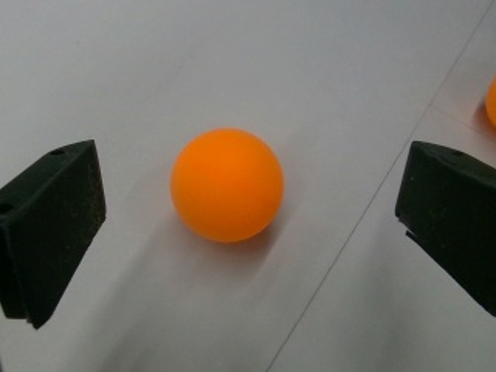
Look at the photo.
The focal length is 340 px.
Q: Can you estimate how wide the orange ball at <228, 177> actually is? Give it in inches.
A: 1.4 in
